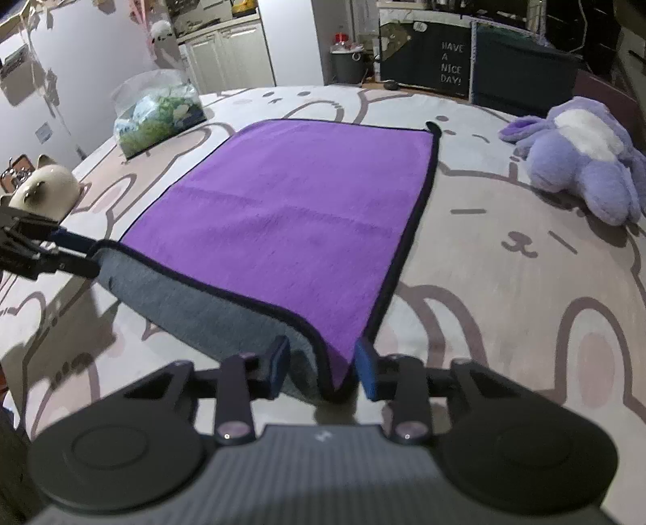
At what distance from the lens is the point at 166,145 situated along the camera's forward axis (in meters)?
0.453

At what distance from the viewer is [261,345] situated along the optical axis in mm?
178

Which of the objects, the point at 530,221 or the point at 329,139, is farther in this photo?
the point at 329,139

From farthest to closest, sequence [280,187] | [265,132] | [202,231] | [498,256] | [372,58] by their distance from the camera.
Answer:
[372,58]
[265,132]
[280,187]
[202,231]
[498,256]

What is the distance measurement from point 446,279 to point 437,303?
2.3cm

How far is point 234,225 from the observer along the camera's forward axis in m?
0.274

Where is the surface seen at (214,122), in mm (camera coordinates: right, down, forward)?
(-198, -275, 471)

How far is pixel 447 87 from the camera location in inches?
62.50

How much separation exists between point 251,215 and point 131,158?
15.40 inches

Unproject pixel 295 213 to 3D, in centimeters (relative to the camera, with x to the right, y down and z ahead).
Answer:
(-2.6, -5.6, 27.4)

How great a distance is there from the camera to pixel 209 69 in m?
2.138

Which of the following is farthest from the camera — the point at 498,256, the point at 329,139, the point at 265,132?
the point at 265,132

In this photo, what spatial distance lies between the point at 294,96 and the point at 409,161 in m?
0.320

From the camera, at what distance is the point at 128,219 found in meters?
0.326

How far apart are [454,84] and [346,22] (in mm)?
1011

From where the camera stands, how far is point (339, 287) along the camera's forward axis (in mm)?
218

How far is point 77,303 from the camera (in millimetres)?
250

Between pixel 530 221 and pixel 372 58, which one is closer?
pixel 530 221

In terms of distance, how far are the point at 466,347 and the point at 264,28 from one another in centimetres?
246.0

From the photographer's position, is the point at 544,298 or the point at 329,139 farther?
the point at 329,139

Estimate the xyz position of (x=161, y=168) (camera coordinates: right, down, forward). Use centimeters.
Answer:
(-25.0, -16.3, 39.5)

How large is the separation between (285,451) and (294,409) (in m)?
0.130

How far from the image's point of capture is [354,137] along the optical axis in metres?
0.351
